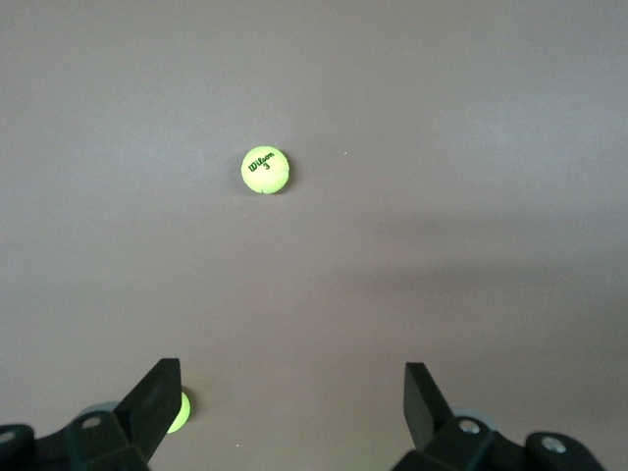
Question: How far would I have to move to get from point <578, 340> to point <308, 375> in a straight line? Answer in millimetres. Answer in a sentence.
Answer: The direct distance between point <578, 340> and point <308, 375> works out to 455 mm.

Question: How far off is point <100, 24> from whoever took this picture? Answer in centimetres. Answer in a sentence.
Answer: Looking through the camera, point <100, 24> is about 55.7 cm away.

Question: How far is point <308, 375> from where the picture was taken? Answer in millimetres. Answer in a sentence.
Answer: The camera sees point <308, 375> at a depth of 639 mm.

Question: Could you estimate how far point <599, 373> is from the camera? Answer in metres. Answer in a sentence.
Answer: Point <599, 373> appears at a camera distance of 0.639 m.

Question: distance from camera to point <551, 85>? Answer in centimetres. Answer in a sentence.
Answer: Point <551, 85> sits 57.0 cm from the camera.

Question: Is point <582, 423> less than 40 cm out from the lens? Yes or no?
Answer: No

